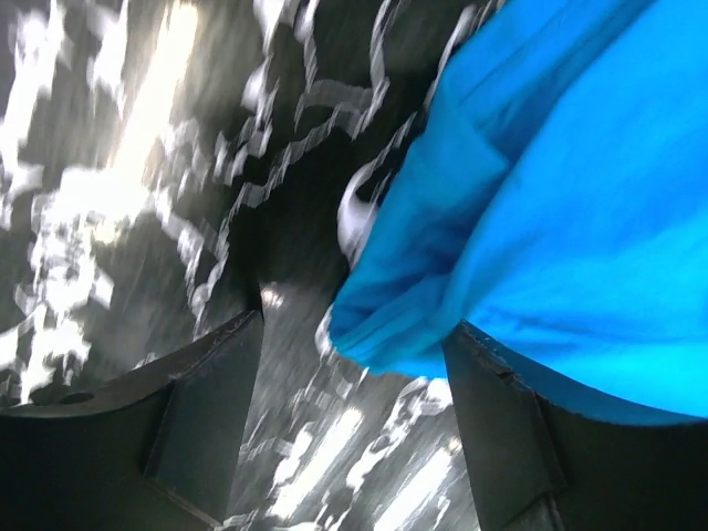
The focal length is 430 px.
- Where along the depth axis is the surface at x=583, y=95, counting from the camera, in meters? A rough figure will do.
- 0.12 meters.
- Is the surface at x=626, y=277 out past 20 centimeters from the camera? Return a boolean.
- False
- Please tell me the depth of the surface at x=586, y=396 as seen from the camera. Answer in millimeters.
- 80 millimeters.
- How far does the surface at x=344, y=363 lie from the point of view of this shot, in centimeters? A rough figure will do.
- 17 centimeters.
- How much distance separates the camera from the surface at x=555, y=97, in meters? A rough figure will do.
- 0.12 meters.
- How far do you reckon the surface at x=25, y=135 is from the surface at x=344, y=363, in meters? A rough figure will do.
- 0.12 meters.
